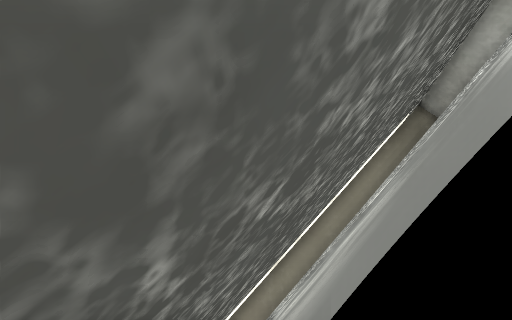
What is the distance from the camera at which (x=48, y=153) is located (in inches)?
5.19

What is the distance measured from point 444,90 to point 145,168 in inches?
58.76

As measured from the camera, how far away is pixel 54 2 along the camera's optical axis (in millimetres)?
98

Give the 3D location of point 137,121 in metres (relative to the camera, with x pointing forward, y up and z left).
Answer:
(0.159, 0.017, 0.054)

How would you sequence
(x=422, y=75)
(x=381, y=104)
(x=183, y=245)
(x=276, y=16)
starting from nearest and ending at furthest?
(x=276, y=16) → (x=183, y=245) → (x=381, y=104) → (x=422, y=75)

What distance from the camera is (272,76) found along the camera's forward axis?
0.773 ft

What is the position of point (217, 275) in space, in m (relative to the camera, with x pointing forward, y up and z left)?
(0.552, -0.182, 0.061)

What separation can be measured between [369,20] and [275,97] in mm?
126

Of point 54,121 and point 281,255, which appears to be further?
point 281,255

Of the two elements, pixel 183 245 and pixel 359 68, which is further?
pixel 359 68

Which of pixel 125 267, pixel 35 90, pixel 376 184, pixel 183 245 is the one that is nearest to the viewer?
pixel 35 90

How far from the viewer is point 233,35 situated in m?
0.172

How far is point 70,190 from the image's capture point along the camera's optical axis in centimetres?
15.5

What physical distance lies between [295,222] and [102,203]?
2.457 ft

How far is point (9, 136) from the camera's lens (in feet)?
0.376

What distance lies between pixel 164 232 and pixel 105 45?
0.584ft

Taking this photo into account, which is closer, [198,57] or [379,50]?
[198,57]

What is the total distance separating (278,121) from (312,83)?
0.045 metres

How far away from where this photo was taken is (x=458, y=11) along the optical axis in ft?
2.216

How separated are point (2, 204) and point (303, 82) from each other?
0.221m

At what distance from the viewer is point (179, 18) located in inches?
5.42

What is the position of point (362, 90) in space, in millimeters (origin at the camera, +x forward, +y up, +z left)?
(480, 95, -145)

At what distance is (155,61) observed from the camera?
0.469 ft
